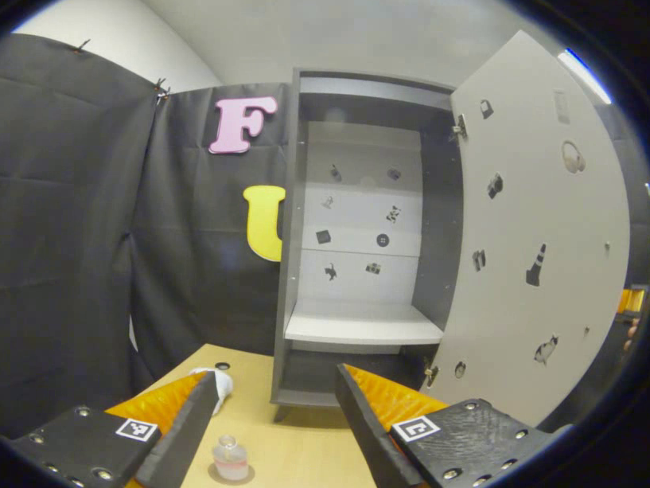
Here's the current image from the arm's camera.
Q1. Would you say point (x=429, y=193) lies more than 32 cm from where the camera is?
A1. Yes.

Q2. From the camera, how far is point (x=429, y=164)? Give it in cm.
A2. 67

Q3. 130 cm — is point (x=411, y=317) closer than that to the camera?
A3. Yes.

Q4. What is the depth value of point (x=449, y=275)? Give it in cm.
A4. 53

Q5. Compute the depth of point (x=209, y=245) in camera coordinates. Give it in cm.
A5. 92

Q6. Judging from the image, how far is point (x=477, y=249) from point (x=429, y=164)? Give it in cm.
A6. 37

